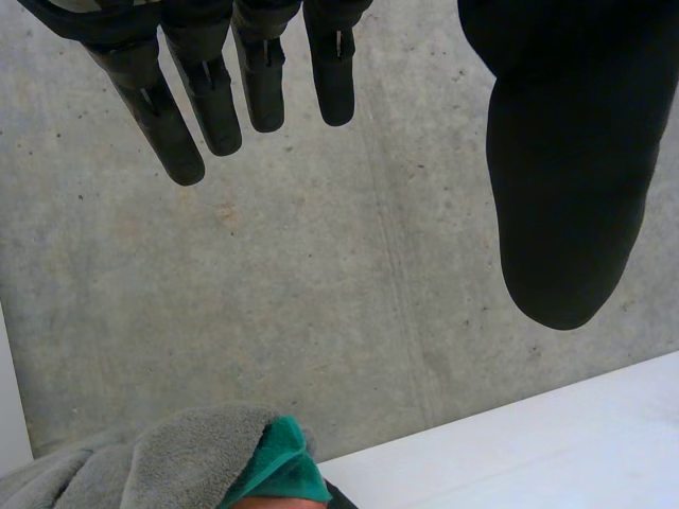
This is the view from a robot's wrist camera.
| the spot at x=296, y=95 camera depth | 0.663 meters |
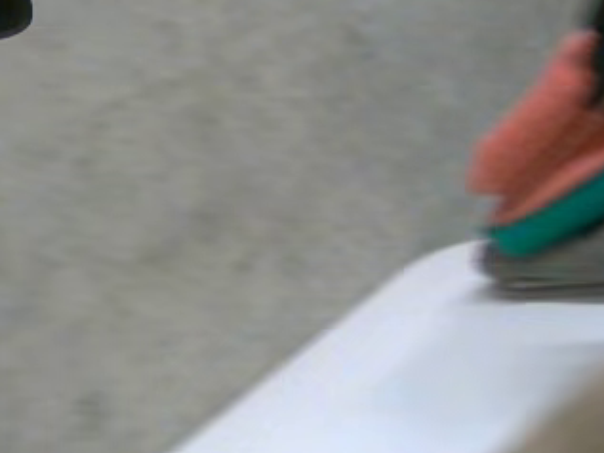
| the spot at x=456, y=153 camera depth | 0.982 meters |
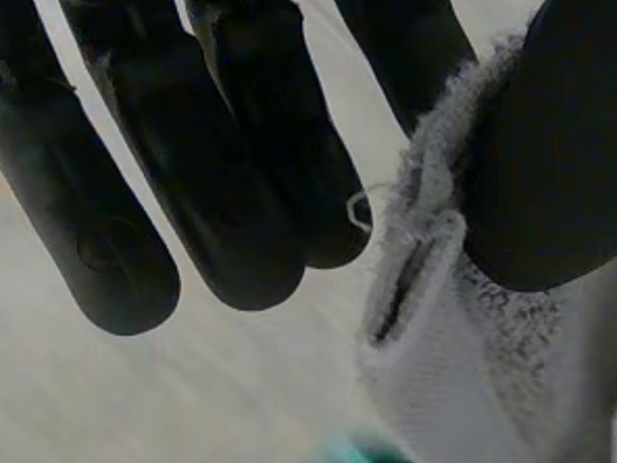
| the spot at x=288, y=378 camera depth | 0.567 meters |
